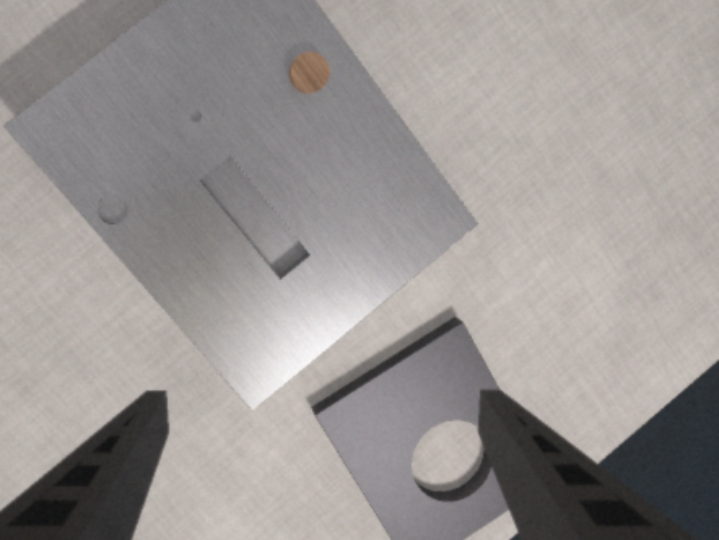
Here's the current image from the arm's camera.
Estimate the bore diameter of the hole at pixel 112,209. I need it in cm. 1.4 centimetres.
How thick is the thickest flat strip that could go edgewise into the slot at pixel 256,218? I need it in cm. 1.9 centimetres.
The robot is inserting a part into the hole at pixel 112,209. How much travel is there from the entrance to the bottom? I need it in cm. 0.4 centimetres.
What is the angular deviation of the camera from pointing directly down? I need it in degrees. 17 deg.
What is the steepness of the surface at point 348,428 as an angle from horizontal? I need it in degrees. 0 deg.
